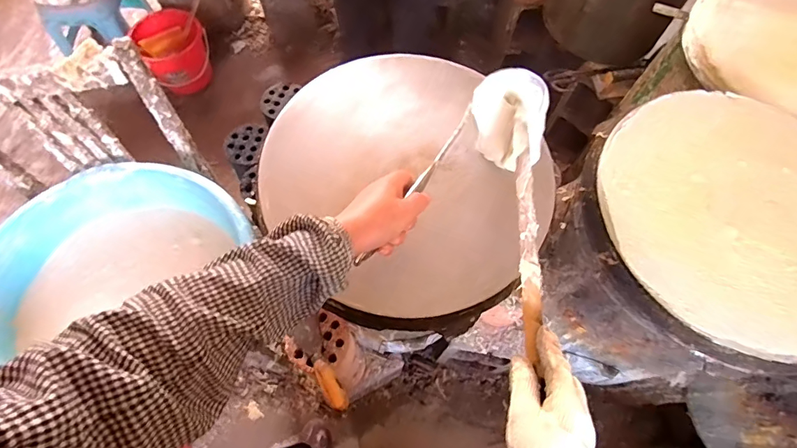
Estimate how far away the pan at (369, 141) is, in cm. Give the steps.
Opposite edges: (259, 195), (555, 195)
Physical size ≈ 40.0 cm
Apparent size = 555 - 259 = 296 px
Focal length ≈ 430 px
Depth = focal length · physical size / apparent size = 430 · 40.0 / 296 = 58.1 cm
